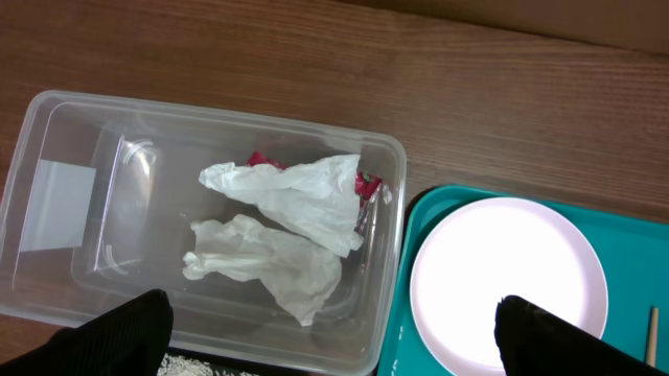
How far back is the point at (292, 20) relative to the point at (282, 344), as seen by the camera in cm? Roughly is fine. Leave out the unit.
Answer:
5
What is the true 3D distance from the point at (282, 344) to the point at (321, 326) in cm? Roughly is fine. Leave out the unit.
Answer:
4
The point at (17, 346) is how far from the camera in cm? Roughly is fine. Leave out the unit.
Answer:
37
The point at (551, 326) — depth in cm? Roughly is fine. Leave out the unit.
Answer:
7
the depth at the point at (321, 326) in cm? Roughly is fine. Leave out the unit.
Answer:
35
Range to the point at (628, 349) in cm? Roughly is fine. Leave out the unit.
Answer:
34
